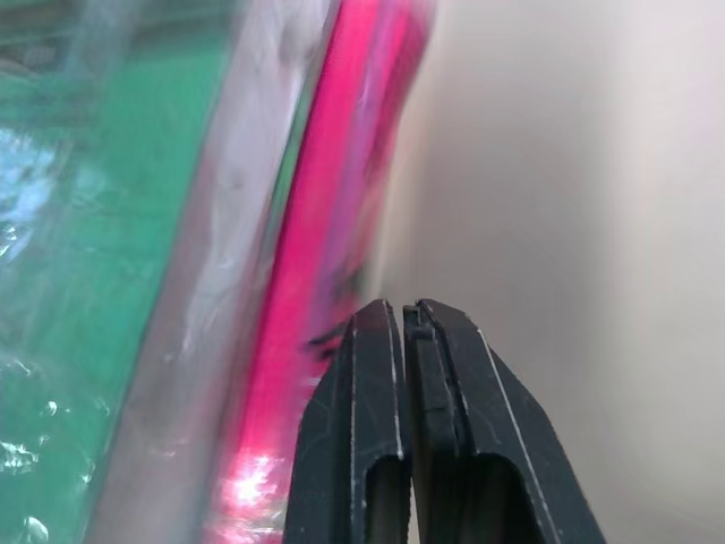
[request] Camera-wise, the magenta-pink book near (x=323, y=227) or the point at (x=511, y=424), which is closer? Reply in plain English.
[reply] The nearer one is the point at (x=511, y=424).
